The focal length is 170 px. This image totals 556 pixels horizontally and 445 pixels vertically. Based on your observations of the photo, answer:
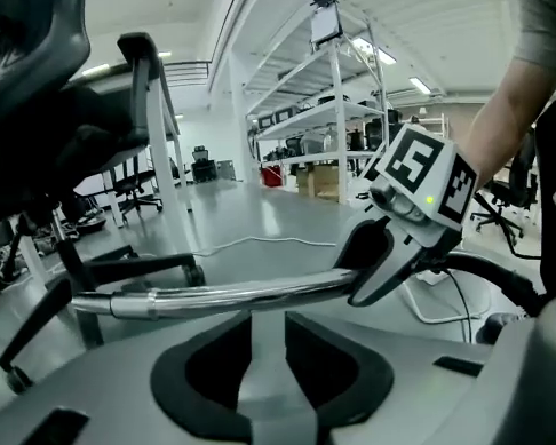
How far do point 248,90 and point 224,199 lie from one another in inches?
81.33

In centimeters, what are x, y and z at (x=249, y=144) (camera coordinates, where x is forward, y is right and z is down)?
(275.1, -46.2, -131.7)

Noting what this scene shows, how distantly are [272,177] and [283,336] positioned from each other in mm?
3209

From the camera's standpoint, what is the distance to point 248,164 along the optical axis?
2916 millimetres

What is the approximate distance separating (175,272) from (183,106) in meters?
5.881

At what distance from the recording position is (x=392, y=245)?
0.532 feet

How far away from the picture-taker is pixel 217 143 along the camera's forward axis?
593.6 centimetres

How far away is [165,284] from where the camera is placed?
1.686 ft

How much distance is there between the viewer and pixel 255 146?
8.798 ft

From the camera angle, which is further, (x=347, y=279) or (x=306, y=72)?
(x=306, y=72)

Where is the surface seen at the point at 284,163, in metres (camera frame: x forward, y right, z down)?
(1.980, 0.077, -0.702)

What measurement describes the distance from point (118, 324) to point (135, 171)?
1822 millimetres

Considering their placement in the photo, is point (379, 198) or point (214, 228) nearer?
point (379, 198)

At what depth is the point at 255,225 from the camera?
103.7cm

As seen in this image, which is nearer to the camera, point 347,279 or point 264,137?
point 347,279

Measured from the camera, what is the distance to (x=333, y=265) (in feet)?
0.733

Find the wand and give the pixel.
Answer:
(213, 299)

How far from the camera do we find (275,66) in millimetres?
1848
